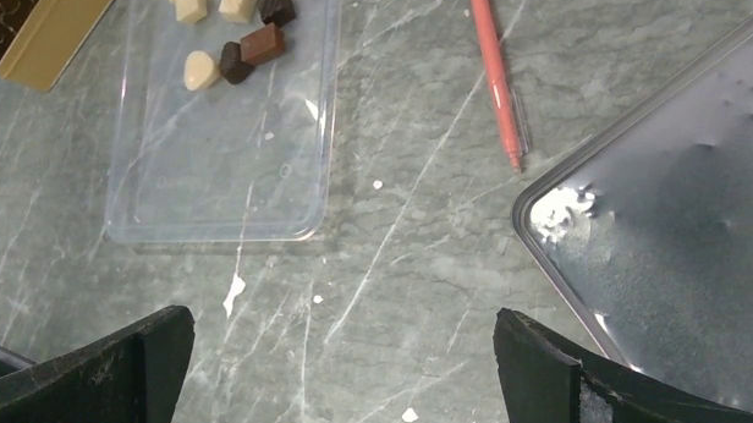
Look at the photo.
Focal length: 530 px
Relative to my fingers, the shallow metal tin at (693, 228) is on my right.
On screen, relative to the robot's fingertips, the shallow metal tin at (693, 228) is higher.
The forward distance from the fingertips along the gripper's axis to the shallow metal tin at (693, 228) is 11.1 cm.
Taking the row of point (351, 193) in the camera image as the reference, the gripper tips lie below it.
